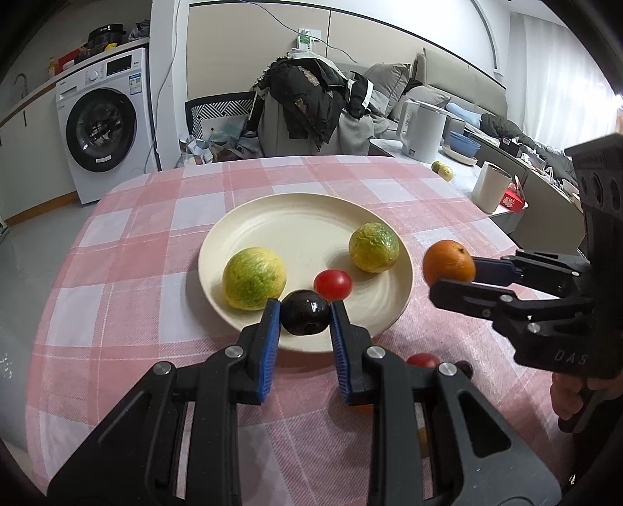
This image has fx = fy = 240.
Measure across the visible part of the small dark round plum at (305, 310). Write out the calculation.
Actual size: about 2.4 cm
Opposite edges: (305, 289), (305, 335)
Size in pixels = 335 - 289 = 46 px
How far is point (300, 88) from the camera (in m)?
0.886
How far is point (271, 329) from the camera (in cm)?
9.7
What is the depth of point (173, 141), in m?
1.084
